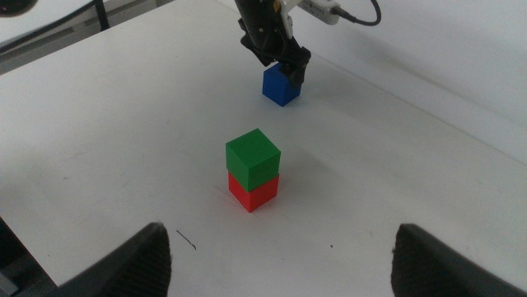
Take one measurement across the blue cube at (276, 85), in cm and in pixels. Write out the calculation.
True span ≈ 6.9 cm
Edges: (264, 71), (290, 100)
Span in pixels = √((290 - 264)² + (100 - 71)²) = 39 px
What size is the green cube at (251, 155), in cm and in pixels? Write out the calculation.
True span ≈ 6.8 cm
Edges: (241, 136), (265, 182)
Span in pixels = √((265 - 241)² + (182 - 136)²) = 52 px
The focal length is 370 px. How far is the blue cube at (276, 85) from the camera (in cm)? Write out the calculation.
Depth = focal length · true span / span in pixels = 370 · 6.9 / 39 = 65.5 cm
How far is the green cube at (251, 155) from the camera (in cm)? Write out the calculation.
Depth = focal length · true span / span in pixels = 370 · 6.8 / 52 = 48.4 cm
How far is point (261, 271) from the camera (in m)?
0.46
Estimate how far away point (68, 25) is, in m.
0.84
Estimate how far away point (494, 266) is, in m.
0.49
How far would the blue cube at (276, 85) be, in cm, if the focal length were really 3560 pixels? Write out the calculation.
Depth = focal length · true span / span in pixels = 3560 · 6.9 / 39 = 629.8 cm
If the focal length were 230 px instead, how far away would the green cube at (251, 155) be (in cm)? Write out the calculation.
Depth = focal length · true span / span in pixels = 230 · 6.8 / 52 = 30.1 cm
